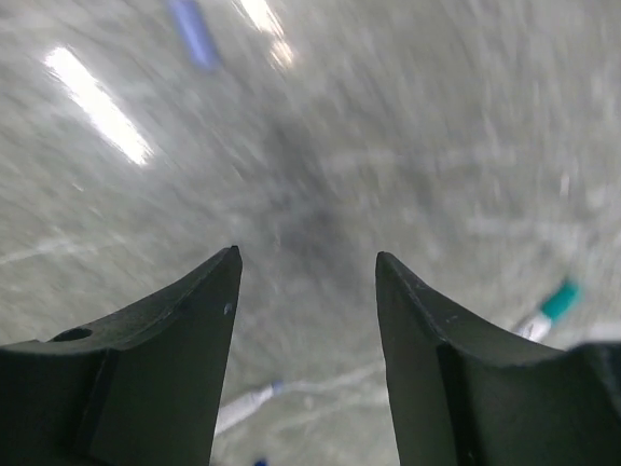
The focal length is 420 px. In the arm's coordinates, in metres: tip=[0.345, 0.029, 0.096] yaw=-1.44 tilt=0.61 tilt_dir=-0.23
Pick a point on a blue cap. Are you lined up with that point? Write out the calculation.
Blue cap: at (192, 29)
Going straight down, the gripper lands at: (278, 195)
Offset right in the image ≈ -0.039 m
Offset up in the image ≈ 0.082 m
Image right, in the arm's axes = (cos(yaw), sin(yaw)) = (cos(-1.44), sin(-1.44)) = (0.130, -0.991)
Image up, in the arm's axes = (-sin(yaw), cos(yaw)) = (0.991, 0.130)
Move = offset right * image right + offset up * image up = -0.039 * (0.130, -0.991) + 0.082 * (0.991, 0.130) = (0.076, 0.049) m
Goal = tip + move = (0.345, 0.029) + (0.076, 0.049) = (0.421, 0.078) m
Distance to move = sqrt(0.076^2 + 0.049^2) = 0.090 m
Lined up (within 0.02 m)? 0.090 >= 0.02, so no
